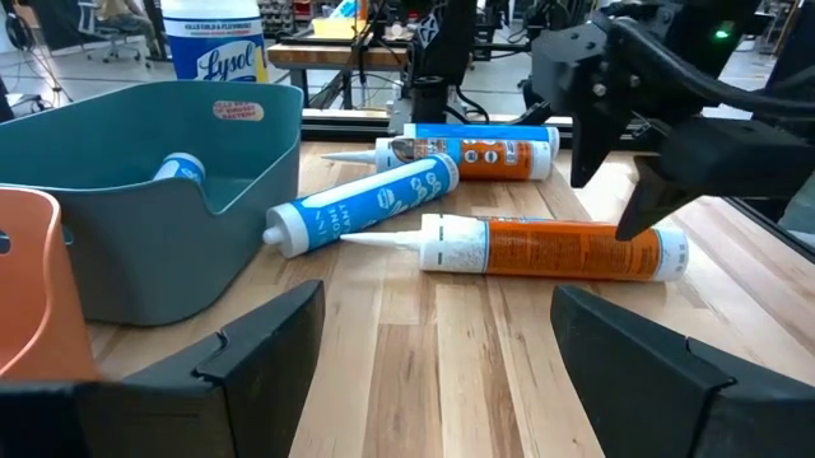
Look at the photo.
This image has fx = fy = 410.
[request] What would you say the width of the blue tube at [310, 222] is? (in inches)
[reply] 1.7
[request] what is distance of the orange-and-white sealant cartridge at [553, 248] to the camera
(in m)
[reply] 0.334
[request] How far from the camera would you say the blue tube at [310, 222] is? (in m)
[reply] 0.363
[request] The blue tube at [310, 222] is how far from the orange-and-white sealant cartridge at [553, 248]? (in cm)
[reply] 20.7
